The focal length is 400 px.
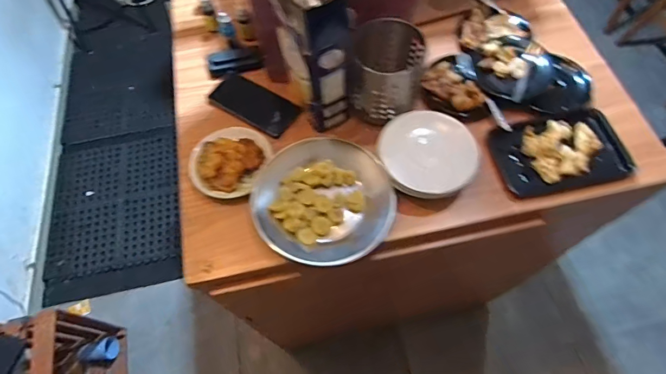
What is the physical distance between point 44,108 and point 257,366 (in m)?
1.591

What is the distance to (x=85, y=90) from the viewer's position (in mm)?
2342

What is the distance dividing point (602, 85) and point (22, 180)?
2.059 metres

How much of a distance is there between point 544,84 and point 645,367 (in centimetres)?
135.2

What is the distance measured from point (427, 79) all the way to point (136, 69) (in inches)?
89.21

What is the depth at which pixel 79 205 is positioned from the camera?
5.934 ft

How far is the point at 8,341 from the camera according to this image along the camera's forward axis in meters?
1.145

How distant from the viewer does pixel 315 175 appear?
64.7cm

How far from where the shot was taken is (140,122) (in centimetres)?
200.9

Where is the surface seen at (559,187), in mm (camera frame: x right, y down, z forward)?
(383, 1, 679)

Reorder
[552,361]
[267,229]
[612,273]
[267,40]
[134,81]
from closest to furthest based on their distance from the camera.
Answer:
1. [267,229]
2. [267,40]
3. [552,361]
4. [612,273]
5. [134,81]

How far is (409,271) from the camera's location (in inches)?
59.46

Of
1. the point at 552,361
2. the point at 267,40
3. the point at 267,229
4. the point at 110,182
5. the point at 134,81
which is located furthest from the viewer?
the point at 134,81

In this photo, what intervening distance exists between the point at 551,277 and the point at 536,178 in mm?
1075

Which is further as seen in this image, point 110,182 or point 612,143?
point 110,182

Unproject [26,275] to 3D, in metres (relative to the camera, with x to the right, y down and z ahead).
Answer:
(-1.200, 0.347, 1.573)

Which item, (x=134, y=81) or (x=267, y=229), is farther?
(x=134, y=81)

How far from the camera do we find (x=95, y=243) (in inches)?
68.48

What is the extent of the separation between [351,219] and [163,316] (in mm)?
1247

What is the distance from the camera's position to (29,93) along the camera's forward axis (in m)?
1.854

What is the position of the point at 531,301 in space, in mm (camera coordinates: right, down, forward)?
(750, 433, 1518)

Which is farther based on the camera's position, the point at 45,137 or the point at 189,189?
the point at 45,137

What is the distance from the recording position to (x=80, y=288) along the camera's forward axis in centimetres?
167.9
